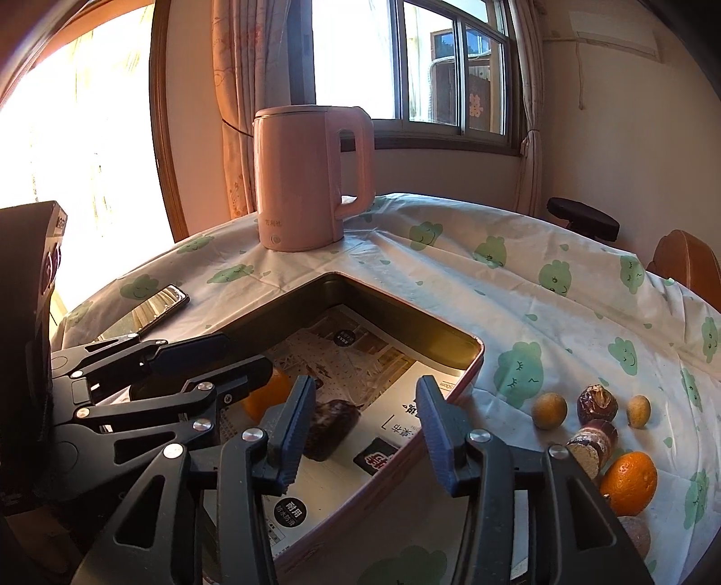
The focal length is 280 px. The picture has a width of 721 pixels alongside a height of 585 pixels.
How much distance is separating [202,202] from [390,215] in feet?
2.704

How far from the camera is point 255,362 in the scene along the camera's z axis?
0.138m

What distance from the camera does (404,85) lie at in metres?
1.064

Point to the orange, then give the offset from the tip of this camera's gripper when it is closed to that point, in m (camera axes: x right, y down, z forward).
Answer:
(266, 396), offset (-0.060, 0.016, 0.026)

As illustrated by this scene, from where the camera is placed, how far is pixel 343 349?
0.224 metres

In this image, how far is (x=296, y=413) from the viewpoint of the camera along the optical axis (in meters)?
0.089

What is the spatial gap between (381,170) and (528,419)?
128.8cm

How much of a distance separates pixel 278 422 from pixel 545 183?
8.565ft

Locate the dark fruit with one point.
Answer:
(331, 428)

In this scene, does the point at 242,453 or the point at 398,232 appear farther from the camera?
the point at 398,232

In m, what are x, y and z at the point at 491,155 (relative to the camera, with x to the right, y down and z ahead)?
(0.879, -1.066, 1.542)

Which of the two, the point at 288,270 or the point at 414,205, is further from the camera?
the point at 414,205

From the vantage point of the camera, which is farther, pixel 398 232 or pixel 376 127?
pixel 376 127

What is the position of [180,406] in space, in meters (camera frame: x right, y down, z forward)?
(-0.073, 0.039, 0.089)

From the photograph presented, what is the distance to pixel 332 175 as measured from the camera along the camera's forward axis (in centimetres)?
35.3

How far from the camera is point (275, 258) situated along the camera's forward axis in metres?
0.374

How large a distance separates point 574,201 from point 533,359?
2230 mm

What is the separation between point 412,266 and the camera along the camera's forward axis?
0.328m

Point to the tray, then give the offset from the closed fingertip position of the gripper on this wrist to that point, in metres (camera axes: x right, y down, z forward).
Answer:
(451, 347), offset (0.060, -0.010, 0.057)

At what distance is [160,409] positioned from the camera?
0.082m
